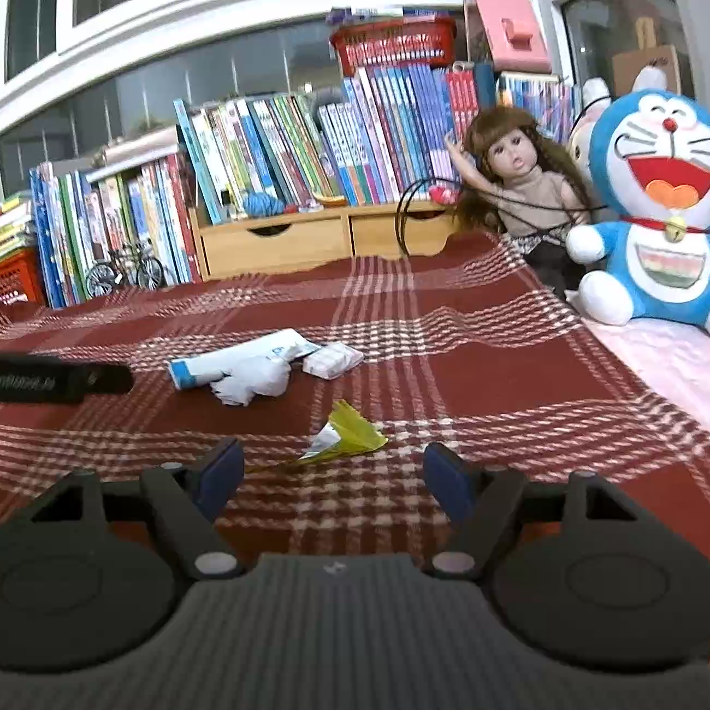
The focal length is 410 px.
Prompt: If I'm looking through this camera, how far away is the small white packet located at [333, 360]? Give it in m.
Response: about 0.302 m

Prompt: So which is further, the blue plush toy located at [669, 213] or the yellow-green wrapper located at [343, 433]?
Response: the blue plush toy

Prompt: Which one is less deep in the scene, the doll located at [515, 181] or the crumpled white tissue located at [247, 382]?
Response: the crumpled white tissue

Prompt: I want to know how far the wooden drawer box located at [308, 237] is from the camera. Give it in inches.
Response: about 25.1 in

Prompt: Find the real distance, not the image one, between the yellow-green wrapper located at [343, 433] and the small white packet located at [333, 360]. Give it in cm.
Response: about 8.9 cm

